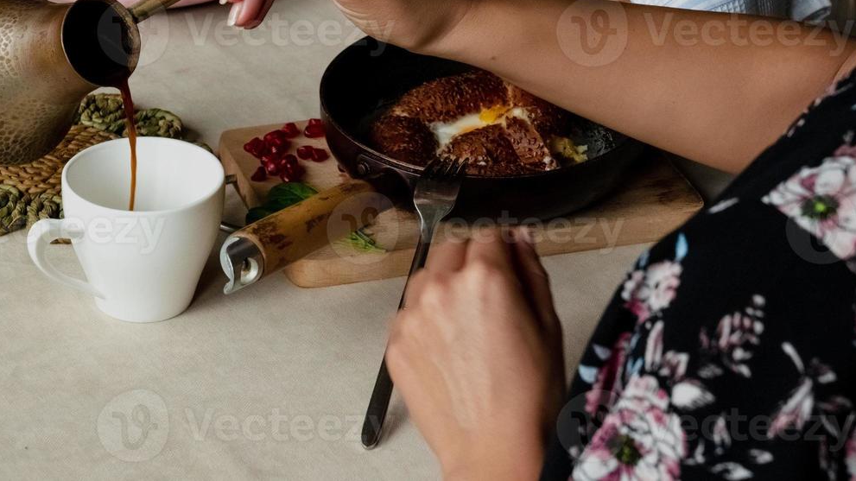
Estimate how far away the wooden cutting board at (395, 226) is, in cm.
163.5
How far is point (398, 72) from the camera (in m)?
1.614
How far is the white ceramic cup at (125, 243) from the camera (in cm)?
152.5
